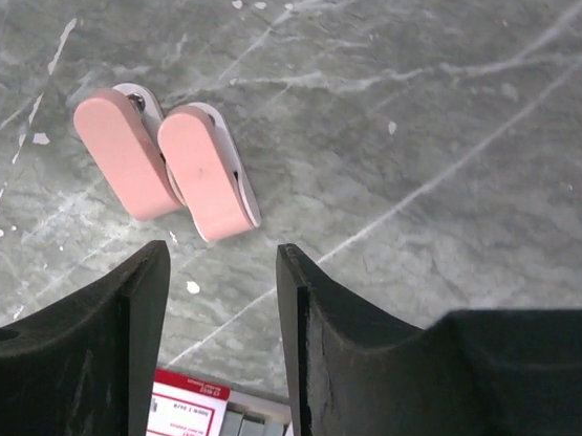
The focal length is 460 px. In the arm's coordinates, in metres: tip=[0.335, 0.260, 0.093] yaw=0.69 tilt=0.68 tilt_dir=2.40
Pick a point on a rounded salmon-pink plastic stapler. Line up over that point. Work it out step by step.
Rounded salmon-pink plastic stapler: pixel (198, 147)
Spot straight below the gripper: (240, 213)
Error right in the image ≈ -0.016 m
Error up in the image ≈ 0.030 m
Image right, in the arm's axes = (cos(yaw), sin(yaw)) = (cos(0.69), sin(0.69)) = (0.771, 0.637)
Image up, in the arm's axes = (-sin(yaw), cos(yaw)) = (-0.637, 0.771)
Move = error right · image right + error up · image up = -0.016 · (0.771, 0.637) + 0.030 · (-0.637, 0.771) = (-0.031, 0.013) m
Goal = tip + move = (0.335, 0.260) + (-0.031, 0.013) = (0.304, 0.273) m
Distance to move = √((-0.031)² + 0.013²) = 0.034 m
Lined up already (within 0.02 m)? 0.034 ≥ 0.02, so no
